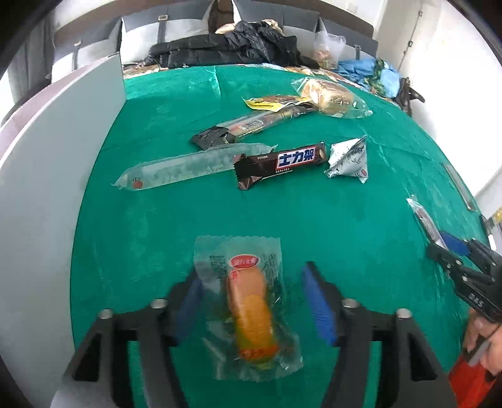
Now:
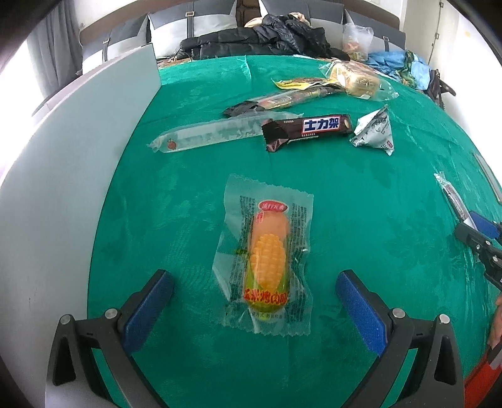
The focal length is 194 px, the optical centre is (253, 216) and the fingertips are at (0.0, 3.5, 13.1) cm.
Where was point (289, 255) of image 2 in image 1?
[270, 308]
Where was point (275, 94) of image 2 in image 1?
[246, 118]
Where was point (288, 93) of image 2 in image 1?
[259, 117]
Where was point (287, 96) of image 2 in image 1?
[259, 121]
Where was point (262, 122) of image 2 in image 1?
[234, 158]
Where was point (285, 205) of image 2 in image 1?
[256, 257]
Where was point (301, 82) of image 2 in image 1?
[274, 102]
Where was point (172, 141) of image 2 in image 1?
[137, 180]
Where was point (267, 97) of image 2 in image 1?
[238, 121]
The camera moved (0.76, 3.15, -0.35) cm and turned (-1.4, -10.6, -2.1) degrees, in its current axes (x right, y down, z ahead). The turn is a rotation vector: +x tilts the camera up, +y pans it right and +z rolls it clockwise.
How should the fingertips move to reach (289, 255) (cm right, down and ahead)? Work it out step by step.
Match in image 1: (270, 308)
Lens distortion: too large to triangulate
Estimated depth ≈ 11.2 cm
Right of the camera = (x - centre x) · depth / focal length = (289 - 253) · 11.2 / 194 = 2.1 cm
Down from the camera = (y - centre y) · depth / focal length = (255 - 216) · 11.2 / 194 = 2.3 cm
Offset = (right, down, depth) - fingertips = (2.1, 2.3, 11.2) - (0.0, 3.5, 13.1) = (2.1, -1.2, -1.9) cm
Between the fingers? maybe
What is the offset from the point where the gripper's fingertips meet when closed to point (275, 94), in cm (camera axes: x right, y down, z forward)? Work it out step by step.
Match in image 1: (246, 118)
Lens distortion: too large to triangulate
Estimated depth ≈ 21.1 cm
Right of the camera ≈ 2.9 cm
Down from the camera ≈ -15.5 cm
Offset = (right, down, depth) - fingertips = (2.9, -15.5, 21.1) - (0.0, 3.5, 13.1) = (2.9, -19.0, 8.0) cm
Between the fingers? no
